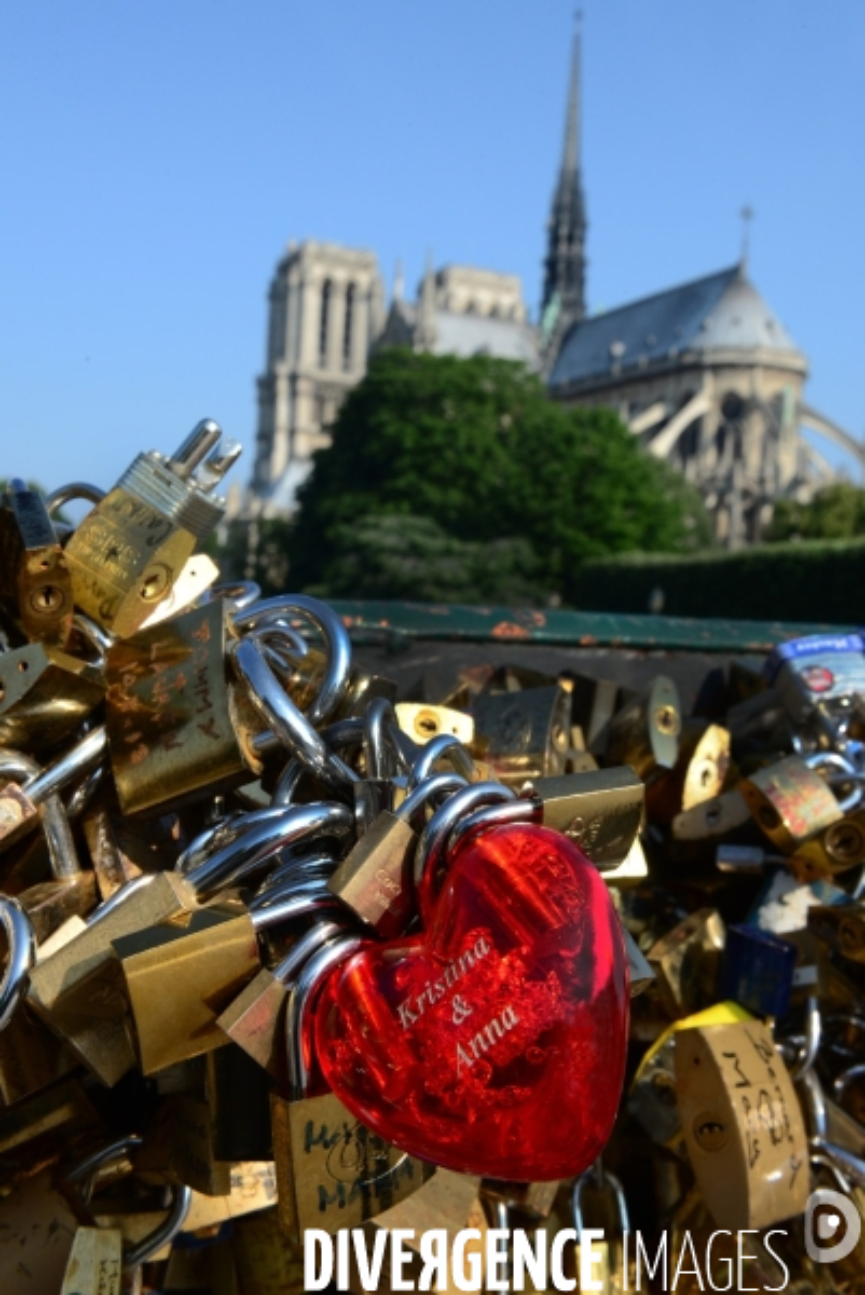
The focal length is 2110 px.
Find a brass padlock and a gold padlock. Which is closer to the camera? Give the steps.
Brass padlock: at (328, 1134), depth ≈ 40.5 cm
Gold padlock: at (177, 713), depth ≈ 45.6 cm
Compare the depths: 40.5 < 45.6
Answer: brass padlock
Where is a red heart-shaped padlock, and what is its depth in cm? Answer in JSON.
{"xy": [488, 1015], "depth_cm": 38.9}
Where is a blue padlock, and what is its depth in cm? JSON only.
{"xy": [758, 970], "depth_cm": 52.7}
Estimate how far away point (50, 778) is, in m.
0.456
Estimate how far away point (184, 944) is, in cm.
39.7
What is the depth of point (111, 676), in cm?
47.4
